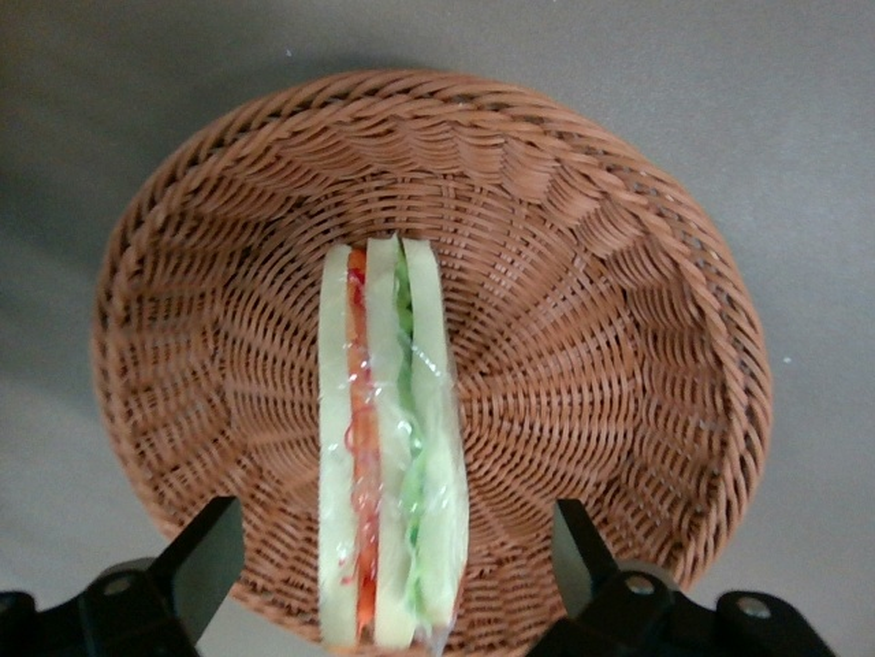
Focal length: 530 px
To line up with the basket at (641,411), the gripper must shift right.
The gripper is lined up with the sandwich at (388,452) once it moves 0.6 centimetres left and 0.6 centimetres up.
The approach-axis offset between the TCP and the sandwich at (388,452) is 2.8 centimetres.
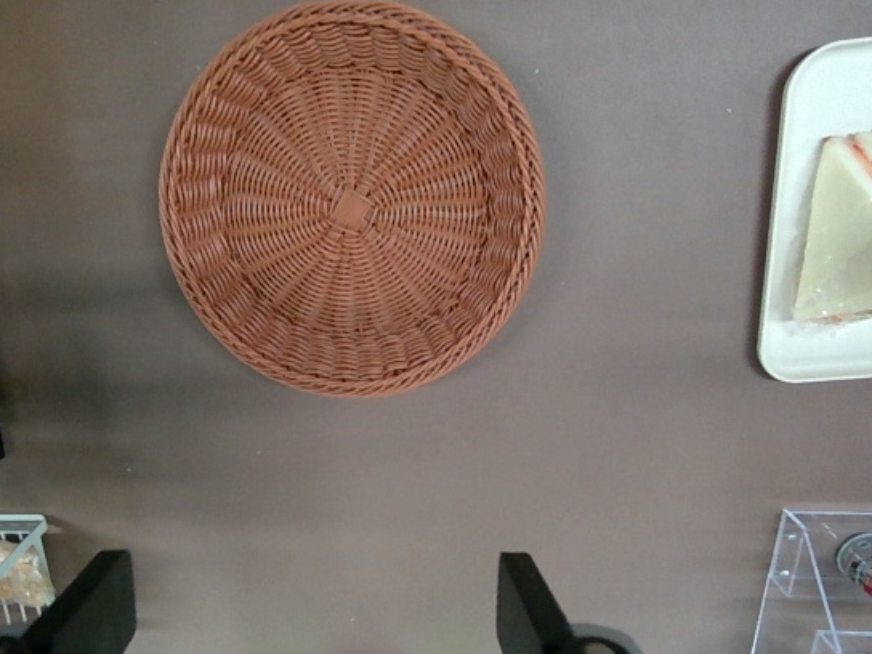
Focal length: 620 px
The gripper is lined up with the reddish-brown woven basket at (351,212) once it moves 0.2 centimetres right and 11.6 centimetres up.
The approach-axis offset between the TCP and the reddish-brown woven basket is 36.8 centimetres.
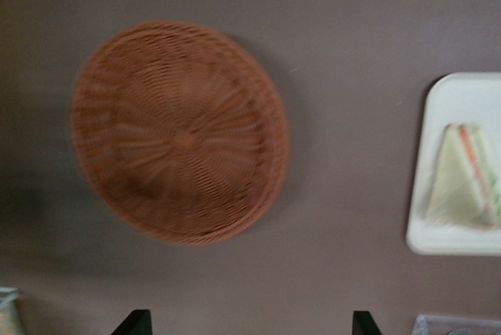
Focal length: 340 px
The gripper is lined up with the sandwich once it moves 28.0 centimetres right and 3.5 centimetres up.
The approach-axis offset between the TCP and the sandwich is 34.0 centimetres.
